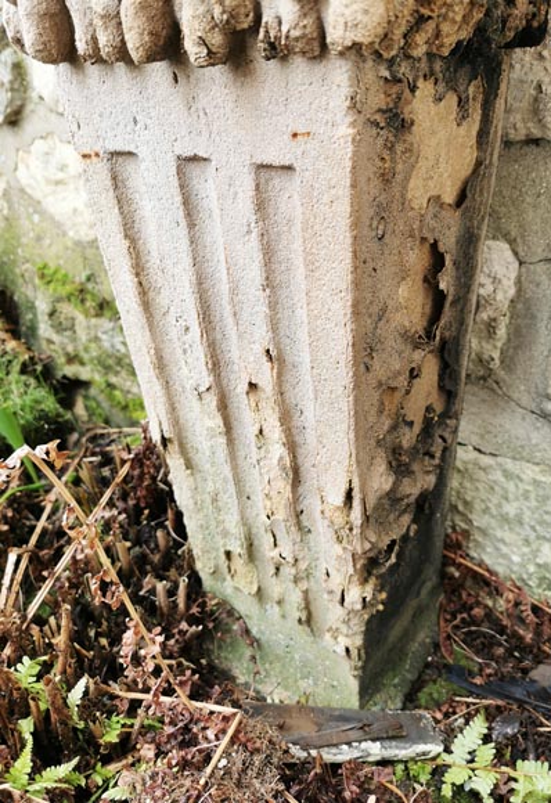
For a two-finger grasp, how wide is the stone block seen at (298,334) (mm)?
Close to 277 mm.
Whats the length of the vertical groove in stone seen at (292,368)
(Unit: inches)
Probably 14.5 in.
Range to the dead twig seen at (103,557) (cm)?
I'd say 91.9 cm.
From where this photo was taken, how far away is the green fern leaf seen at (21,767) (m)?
Close to 0.944 m.
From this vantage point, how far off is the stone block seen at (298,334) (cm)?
The depth is 82.7 cm.
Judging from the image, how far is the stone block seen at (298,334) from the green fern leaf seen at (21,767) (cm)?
It comes to 46.9 cm.
